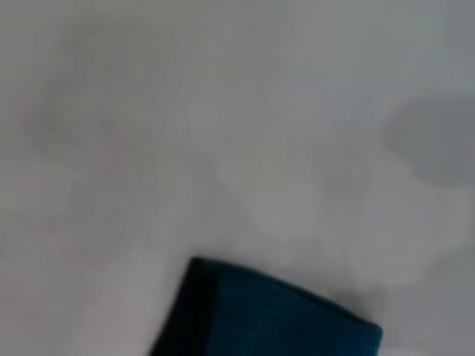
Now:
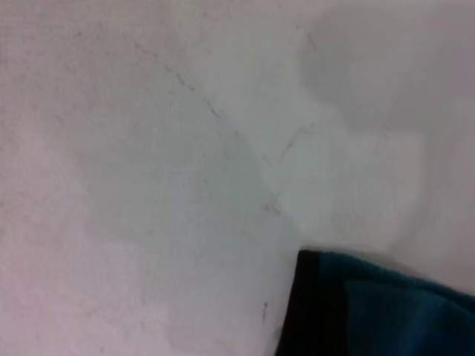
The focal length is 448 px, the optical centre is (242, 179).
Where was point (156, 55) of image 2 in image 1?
[95, 195]
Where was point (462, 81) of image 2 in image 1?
[301, 171]
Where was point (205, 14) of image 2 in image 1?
[122, 164]
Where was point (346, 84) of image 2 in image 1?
[219, 188]
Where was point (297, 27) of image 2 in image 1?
[181, 160]
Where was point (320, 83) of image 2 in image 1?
[202, 191]
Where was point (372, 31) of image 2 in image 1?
[231, 152]
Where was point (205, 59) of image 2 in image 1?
[126, 191]
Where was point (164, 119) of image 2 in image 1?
[104, 233]
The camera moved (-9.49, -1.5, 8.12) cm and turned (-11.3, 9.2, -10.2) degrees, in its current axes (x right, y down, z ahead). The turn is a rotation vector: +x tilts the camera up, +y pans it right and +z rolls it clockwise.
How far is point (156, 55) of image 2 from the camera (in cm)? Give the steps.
In image 1: (95, 195)
Lens distortion: small
Corrected for the turn = (95, 195) rotated by (11.3, -9.2, 10.2) degrees = (14, 69)
Disparity in x = 14 − 156 = -142 px
Pixels from centre = 14 − 242 = -228 px
Depth = (focal length × move right − pixels from centre × move ahead) ÷ disparity = (448 × (-9.49) − (-228) × 8.12) ÷ (-142) = (-4251.52 − (-1851.36)) ÷ (-142) = -2400.16 ÷ (-142) = 16.9 cm
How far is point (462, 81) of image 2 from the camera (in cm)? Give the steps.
In image 1: (301, 171)
Lens distortion: small
Corrected for the turn = (301, 171) rotated by (11.3, -9.2, 10.2) degrees = (238, 86)
Disparity in x = 238 − 462 = -224 px
Pixels from centre = 238 − 242 = -4 px
Depth = (focal length × move right − pixels from centre × move ahead) ÷ disparity = (448 × (-9.49) − (-4) × 8.12) ÷ (-224) = (-4251.52 − (-32.48)) ÷ (-224) = -4219.04 ÷ (-224) = 18.8 cm
